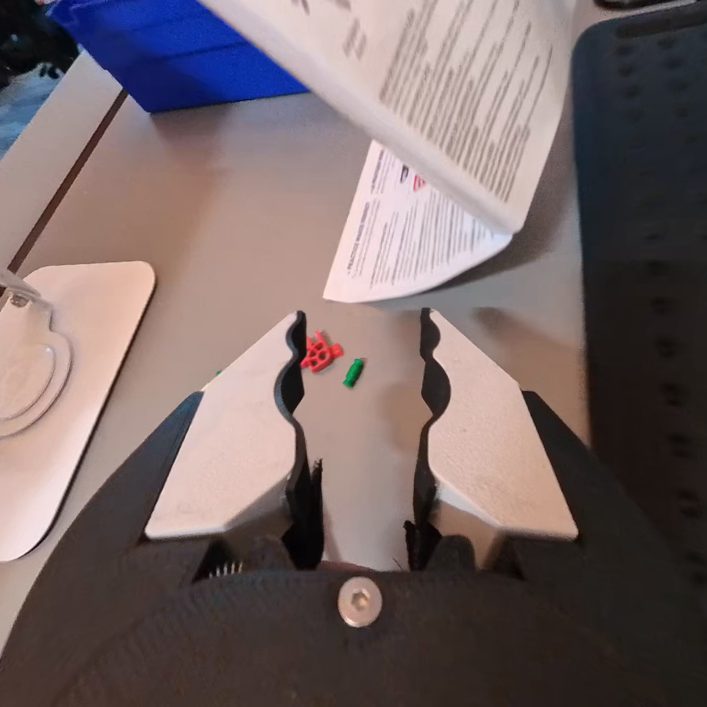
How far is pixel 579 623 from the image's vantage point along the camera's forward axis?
4.9cm

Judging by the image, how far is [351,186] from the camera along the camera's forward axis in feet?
0.927

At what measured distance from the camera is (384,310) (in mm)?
229

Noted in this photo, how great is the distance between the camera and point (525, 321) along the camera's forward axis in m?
0.200

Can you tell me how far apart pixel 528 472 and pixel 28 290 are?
0.389 meters

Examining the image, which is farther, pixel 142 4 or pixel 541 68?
pixel 142 4

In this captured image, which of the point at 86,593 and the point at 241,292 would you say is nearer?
the point at 86,593

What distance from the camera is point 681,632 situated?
48 millimetres

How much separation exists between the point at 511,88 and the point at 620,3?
10.24 inches

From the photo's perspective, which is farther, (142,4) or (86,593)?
(142,4)

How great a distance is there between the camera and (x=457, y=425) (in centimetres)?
8.2

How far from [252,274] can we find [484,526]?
252 mm

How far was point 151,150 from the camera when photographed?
1.286 feet

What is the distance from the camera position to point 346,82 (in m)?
0.106

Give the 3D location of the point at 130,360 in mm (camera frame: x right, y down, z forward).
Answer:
(-167, 5, 276)

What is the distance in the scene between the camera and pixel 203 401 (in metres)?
0.090

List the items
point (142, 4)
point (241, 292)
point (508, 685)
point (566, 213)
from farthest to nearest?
point (142, 4) → point (241, 292) → point (566, 213) → point (508, 685)

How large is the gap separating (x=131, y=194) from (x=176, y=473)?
39.5cm

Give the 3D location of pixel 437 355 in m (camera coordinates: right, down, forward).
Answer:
(0.025, 0.000, 0.104)

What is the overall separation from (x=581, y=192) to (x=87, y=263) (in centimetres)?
40.6

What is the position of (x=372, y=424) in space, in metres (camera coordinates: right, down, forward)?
(0.011, 0.040, 0.202)

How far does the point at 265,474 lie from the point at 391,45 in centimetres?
13.0

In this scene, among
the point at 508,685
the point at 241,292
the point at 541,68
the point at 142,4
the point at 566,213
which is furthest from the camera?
the point at 142,4
